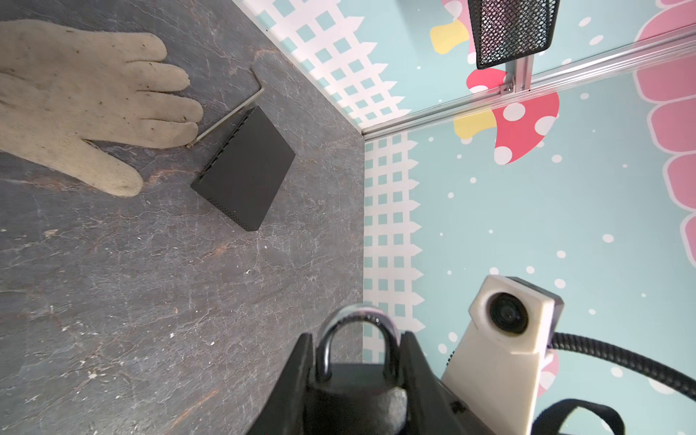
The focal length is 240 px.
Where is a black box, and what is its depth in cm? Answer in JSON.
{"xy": [240, 180], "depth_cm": 34.7}
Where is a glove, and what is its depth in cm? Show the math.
Pixel: (83, 83)
Edge pixels: (87, 184), (105, 32)
Apparent size = sqrt((105 - 87)^2 + (184 - 32)^2) = 153 px
Physical size ≈ 14.8 cm
Depth = focal length * physical size / apparent size = 240 * 14.8 / 153 = 23.2 cm
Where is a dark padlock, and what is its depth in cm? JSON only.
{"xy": [356, 402], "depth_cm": 6.5}
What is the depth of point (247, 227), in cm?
36.4
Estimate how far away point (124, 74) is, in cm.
25.8
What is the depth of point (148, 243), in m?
0.268
